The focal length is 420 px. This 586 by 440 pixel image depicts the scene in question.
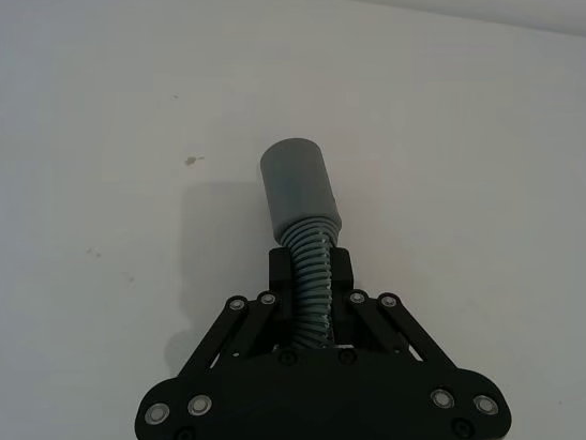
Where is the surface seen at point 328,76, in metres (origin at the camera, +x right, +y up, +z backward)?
(0.019, 0.078, -0.226)

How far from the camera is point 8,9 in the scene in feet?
0.87

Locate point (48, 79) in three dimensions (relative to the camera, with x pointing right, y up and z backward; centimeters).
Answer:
(-13.4, 7.7, -22.7)

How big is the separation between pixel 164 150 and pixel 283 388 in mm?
132

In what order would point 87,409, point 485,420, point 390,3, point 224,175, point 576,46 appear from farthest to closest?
point 390,3 > point 576,46 > point 224,175 > point 87,409 > point 485,420

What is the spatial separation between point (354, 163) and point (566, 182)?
9.6cm

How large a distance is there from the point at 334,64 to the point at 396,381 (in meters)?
0.18

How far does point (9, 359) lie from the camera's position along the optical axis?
15.1 cm

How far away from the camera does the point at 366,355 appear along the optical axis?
11.7 centimetres

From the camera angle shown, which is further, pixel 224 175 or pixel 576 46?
pixel 576 46

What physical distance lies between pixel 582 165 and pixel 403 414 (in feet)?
0.52

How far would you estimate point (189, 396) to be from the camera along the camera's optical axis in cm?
10.7

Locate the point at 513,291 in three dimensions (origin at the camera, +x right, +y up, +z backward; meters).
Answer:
(0.084, -0.027, -0.160)

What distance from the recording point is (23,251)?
171 millimetres

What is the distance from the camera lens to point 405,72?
227 millimetres

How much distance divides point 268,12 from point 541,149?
17.6cm

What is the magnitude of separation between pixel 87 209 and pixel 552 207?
0.661 ft

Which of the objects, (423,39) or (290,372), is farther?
(423,39)

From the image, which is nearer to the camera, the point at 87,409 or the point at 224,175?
the point at 87,409

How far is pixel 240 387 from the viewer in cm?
10.9

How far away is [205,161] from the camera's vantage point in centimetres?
19.5

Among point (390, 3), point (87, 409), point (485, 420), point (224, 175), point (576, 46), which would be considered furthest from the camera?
point (390, 3)

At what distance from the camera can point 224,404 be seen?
0.10m
